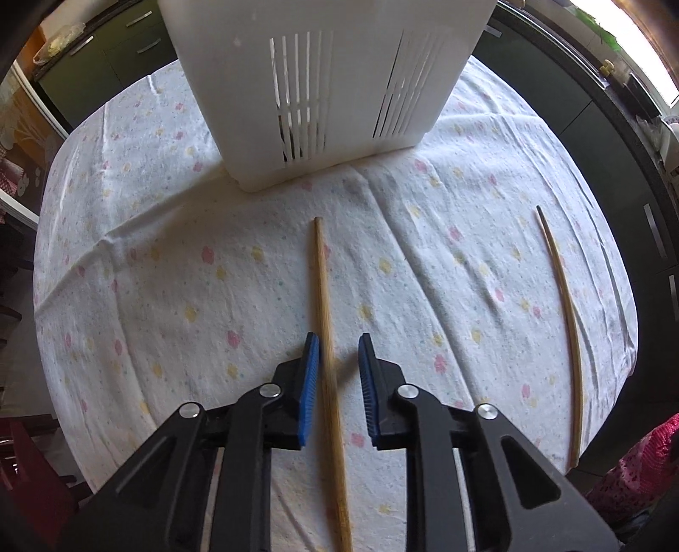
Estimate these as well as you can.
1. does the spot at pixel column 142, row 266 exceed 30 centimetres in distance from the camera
no
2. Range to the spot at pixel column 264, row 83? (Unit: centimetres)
about 7.6 centimetres
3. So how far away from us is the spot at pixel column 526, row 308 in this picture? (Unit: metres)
about 0.144 metres
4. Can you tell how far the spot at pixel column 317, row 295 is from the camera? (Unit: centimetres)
about 13.6 centimetres
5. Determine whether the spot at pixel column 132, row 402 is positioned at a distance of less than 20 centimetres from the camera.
yes
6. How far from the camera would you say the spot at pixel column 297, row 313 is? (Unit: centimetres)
about 13.3 centimetres
